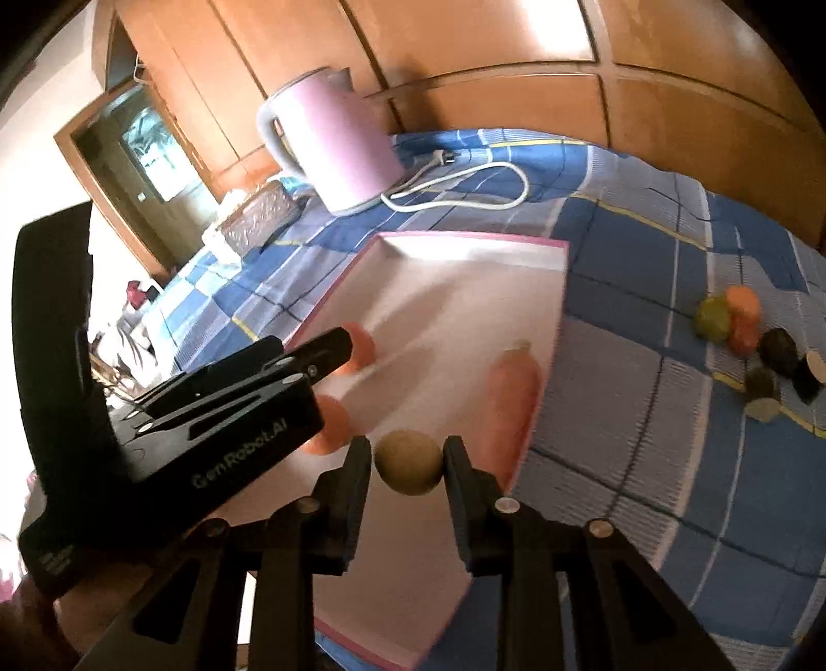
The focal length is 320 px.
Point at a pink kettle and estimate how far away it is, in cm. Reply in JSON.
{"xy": [345, 155], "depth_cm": 37.7}
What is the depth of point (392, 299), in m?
0.276
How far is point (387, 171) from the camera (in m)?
0.413
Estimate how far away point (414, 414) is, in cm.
20.0
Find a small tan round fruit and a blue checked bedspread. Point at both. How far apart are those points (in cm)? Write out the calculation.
Small tan round fruit: at (408, 457), depth ~ 10.1 cm
Blue checked bedspread: at (644, 438), depth ~ 14.1 cm
Offset in the image plane ~ 13.7 cm
Depth offset = 14.1 - 10.1 = 4.0 cm
Straight-line distance = sqrt(offset in the image plane**2 + depth offset**2) = sqrt(13.7**2 + 4.0**2) = 14.3 cm
